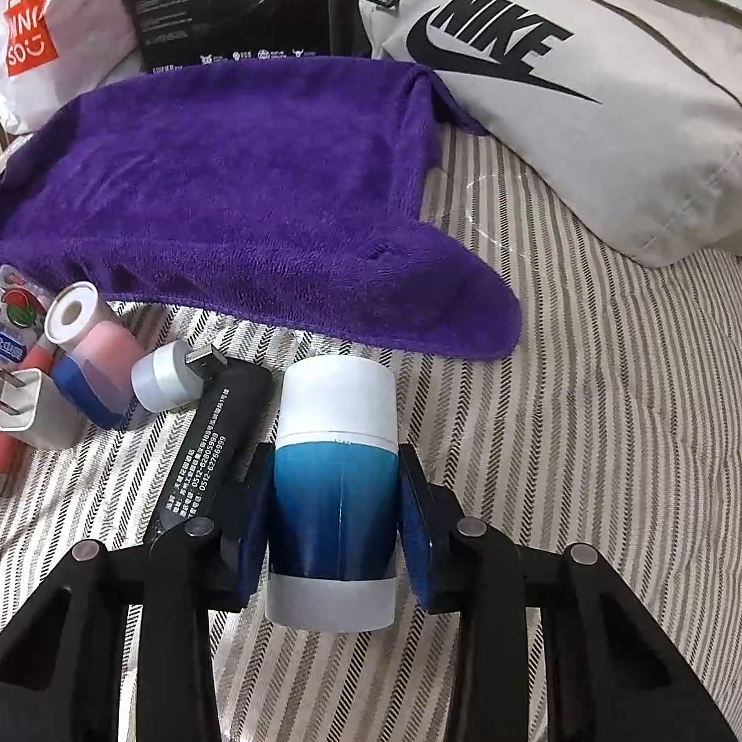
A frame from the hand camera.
- To blur out the white USB adapter for privacy, which half of the image should I blur, right or left?
- left
- Looking at the front of a transparency of this image, is the blue-and-white cylinder at [334, 481] on the right or left of the white USB adapter?
- right
